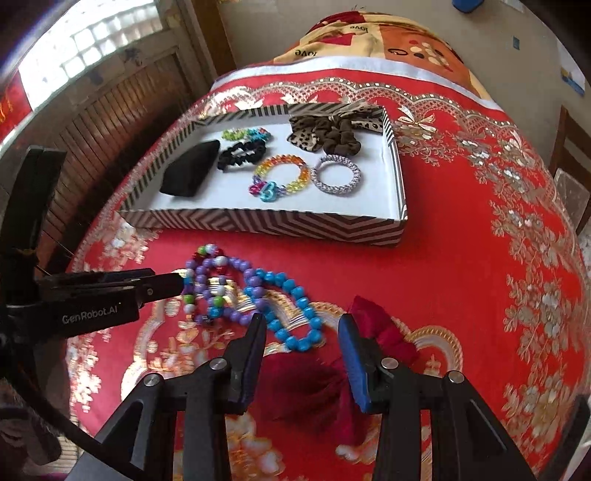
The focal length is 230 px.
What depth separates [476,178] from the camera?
213 mm

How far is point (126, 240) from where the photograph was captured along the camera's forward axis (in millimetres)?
248

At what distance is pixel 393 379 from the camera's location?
6.7cm

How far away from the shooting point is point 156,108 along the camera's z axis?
456 millimetres

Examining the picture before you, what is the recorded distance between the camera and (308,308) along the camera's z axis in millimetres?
163

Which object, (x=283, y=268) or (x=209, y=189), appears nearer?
(x=283, y=268)

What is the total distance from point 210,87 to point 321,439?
3.145 ft

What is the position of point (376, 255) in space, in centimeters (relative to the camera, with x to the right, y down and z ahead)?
(6.6, -0.6, 18.3)

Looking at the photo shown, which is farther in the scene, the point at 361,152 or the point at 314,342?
the point at 361,152

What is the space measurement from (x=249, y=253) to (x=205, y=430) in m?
0.166

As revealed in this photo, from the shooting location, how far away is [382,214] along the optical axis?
20.0cm

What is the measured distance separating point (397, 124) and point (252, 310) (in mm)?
340

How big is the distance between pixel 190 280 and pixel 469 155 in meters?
0.393

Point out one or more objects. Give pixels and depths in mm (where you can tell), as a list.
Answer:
- red pouch (377,329): 142 mm
- striped tray (266,222): 187 mm
- wooden slatted wall (111,111)

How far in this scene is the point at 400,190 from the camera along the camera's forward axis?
17.0 centimetres

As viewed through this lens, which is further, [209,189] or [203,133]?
[203,133]

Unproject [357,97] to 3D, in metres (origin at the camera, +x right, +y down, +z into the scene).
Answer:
(0.105, -0.290, 0.317)

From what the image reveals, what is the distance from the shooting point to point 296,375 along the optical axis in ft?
0.422
